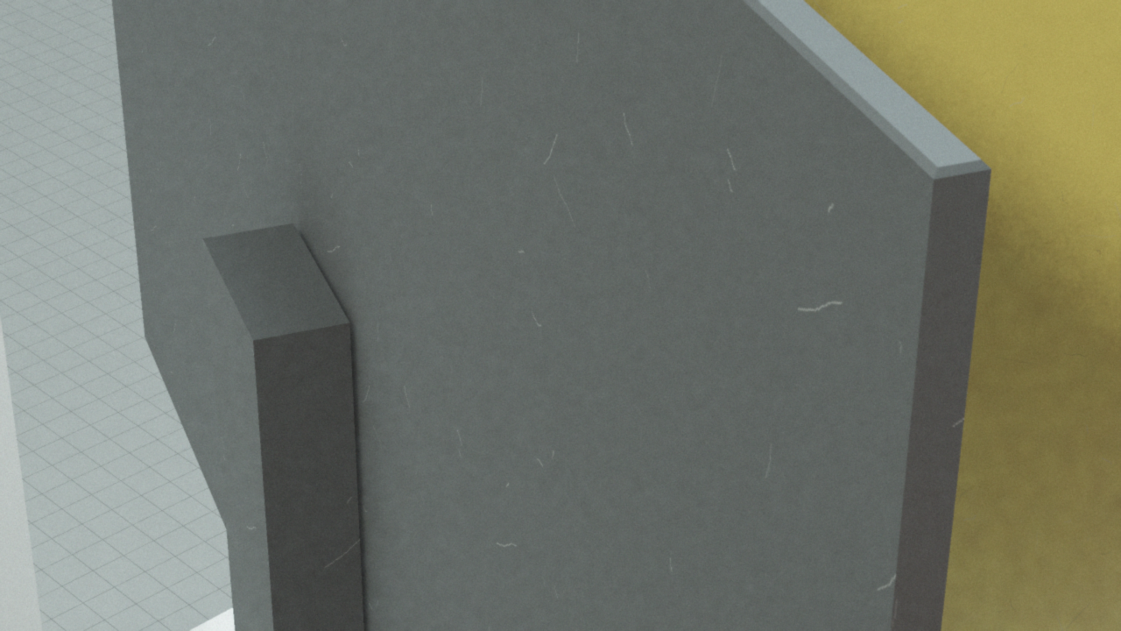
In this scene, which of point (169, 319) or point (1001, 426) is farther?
point (169, 319)

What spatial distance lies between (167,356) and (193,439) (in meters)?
0.04

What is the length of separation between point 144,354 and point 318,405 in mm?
2110

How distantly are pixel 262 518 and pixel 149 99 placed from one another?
0.881 ft

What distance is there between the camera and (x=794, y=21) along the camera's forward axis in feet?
1.09

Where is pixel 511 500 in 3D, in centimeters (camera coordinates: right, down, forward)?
(-1.0, 3.8, 50.3)

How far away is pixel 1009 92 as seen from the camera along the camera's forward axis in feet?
2.12

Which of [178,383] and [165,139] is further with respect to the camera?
[178,383]

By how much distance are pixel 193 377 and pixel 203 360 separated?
0.03 meters

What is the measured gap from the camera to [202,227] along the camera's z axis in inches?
31.60

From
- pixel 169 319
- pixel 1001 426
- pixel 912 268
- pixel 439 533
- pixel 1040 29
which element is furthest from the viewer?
pixel 169 319

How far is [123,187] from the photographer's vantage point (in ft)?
9.94

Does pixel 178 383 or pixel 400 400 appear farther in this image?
pixel 178 383

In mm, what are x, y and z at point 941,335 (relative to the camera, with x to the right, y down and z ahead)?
(49, 3, 309)

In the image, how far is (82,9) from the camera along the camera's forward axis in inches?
137.49

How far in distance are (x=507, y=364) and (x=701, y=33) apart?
0.466 feet

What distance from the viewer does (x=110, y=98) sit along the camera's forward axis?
10.639 feet

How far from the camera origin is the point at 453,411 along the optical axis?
535 mm

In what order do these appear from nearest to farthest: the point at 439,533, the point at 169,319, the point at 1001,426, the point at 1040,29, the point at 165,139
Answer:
1. the point at 439,533
2. the point at 1040,29
3. the point at 1001,426
4. the point at 165,139
5. the point at 169,319

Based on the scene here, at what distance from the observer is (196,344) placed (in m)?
0.86

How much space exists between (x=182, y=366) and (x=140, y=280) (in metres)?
0.08

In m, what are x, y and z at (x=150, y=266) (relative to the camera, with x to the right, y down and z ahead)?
(-0.158, -0.019, 0.932)

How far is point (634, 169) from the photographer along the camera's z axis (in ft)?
1.30
